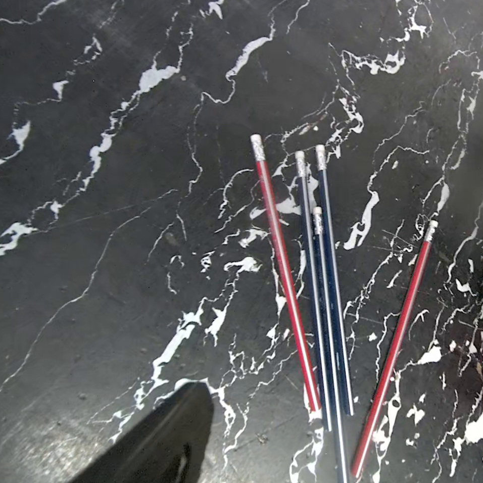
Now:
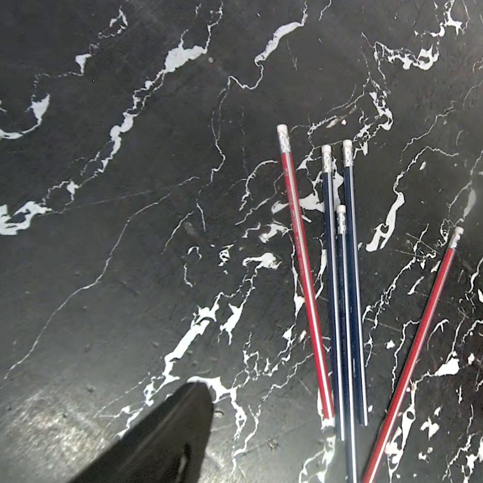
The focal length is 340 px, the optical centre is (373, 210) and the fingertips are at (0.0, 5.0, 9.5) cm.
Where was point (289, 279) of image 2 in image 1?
[270, 281]
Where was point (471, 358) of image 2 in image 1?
[452, 345]
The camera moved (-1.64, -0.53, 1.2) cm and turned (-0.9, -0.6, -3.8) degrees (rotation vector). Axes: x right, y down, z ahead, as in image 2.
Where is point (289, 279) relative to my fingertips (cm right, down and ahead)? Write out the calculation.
Same point in image 1: (270, 281)
Lens distortion: small
Without the rotation = (270, 281) rotated by (0.9, 0.6, 3.8) degrees = (270, 268)
Disparity in x = 270 - 289 = -19 px
Pixels from centre = 270 - 373 = -103 px
Depth = (focal length * move right - pixels from centre * move ahead) / disparity = (340 * (-1.64) - (-103) * 1.2) / (-19) = (-557.6 - (-123.6)) / (-19) = -434 / (-19) = 22.8 cm
Right of the camera: about -5.6 cm
Down from the camera: about 4.4 cm
From the fingertips = (right, down, depth) - fingertips = (-5.6, 4.4, 22.8) - (0.0, 5.0, 9.5) = (-5.6, -0.6, 13.3) cm
Between the fingers? no
